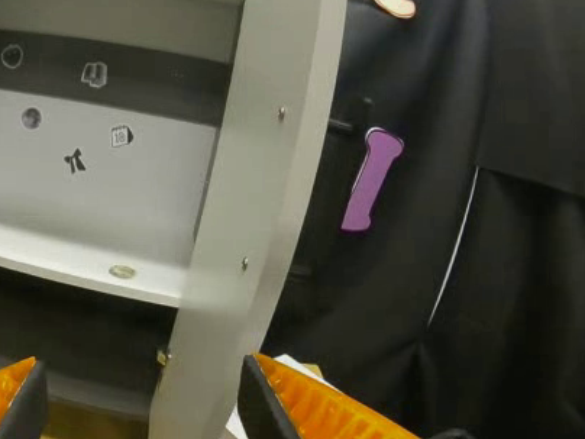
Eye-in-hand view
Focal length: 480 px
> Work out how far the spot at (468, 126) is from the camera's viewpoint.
Somewhere near 43.8 inches.
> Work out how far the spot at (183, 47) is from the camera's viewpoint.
Somewhere near 26.9 inches.
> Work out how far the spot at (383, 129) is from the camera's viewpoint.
Somewhere near 41.9 inches.
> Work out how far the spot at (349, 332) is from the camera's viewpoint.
Somewhere near 45.4 inches.
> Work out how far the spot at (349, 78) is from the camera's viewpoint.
Somewhere near 40.0 inches.
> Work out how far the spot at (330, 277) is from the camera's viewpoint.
Somewhere near 43.7 inches.
